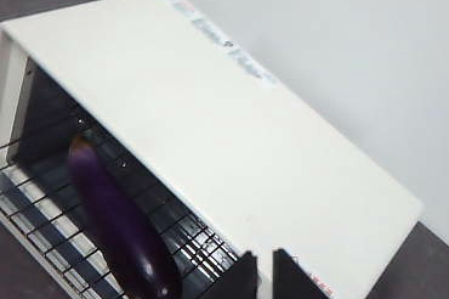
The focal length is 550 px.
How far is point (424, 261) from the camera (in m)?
0.787
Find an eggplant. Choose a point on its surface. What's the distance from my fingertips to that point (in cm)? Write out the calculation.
Where the fingertips would meet: at (266, 267), depth ≈ 12.3 cm
Eggplant: at (121, 224), depth ≈ 46.7 cm
Ahead = object depth − fingertip depth = 46.7 − 12.3 = 34.4 cm
Right of the fingertips ≈ -12.1 cm
Down from the fingertips ≈ 4.6 cm
Distance = √(ahead² + right² + down²) = √(34.4² + (-12.1)² + 4.6²) = 36.8 cm
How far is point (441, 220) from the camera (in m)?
0.826
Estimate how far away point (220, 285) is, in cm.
10.0
